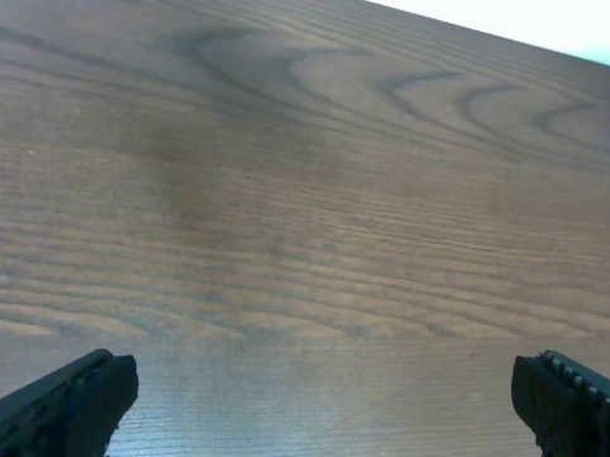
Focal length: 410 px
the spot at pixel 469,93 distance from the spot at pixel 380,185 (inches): 7
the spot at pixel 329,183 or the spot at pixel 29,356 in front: spot at pixel 29,356
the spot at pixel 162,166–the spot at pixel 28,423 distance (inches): 12
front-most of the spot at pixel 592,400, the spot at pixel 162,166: spot at pixel 592,400
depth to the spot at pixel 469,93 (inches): 18
